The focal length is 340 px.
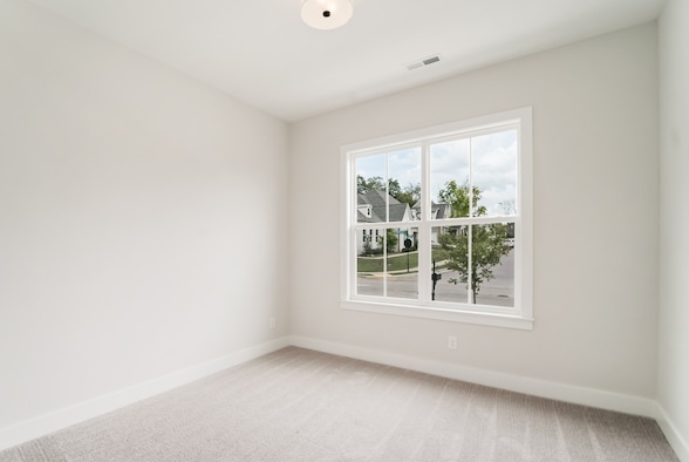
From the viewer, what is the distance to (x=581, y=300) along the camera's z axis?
265 centimetres

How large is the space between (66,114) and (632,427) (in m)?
4.42

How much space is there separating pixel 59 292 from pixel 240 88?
7.79 ft

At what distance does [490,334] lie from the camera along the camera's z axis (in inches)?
118

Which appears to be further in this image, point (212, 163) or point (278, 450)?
point (212, 163)

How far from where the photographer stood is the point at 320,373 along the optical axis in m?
3.27

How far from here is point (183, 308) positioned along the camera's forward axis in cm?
306

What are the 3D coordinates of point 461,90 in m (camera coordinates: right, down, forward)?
(1.08, -1.30, 3.21)

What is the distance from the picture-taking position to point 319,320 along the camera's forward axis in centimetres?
406

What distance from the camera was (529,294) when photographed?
2841 mm

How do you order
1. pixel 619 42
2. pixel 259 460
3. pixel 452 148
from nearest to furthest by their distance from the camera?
1. pixel 259 460
2. pixel 619 42
3. pixel 452 148

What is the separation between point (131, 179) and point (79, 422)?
1.80m

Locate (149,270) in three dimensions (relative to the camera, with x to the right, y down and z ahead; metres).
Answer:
(-1.64, 0.33, 2.81)

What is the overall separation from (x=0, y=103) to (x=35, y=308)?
1302 mm

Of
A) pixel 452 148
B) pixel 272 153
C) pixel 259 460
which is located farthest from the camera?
pixel 272 153

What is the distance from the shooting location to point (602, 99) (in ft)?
8.61

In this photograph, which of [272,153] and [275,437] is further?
[272,153]

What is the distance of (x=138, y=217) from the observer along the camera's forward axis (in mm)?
2758

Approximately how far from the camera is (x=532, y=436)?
7.14 ft

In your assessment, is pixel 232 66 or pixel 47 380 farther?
pixel 232 66

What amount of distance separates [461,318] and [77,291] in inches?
121

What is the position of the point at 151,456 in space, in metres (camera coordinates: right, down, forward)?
(-1.13, 1.33, 1.95)

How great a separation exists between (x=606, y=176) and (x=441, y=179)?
1.30 meters
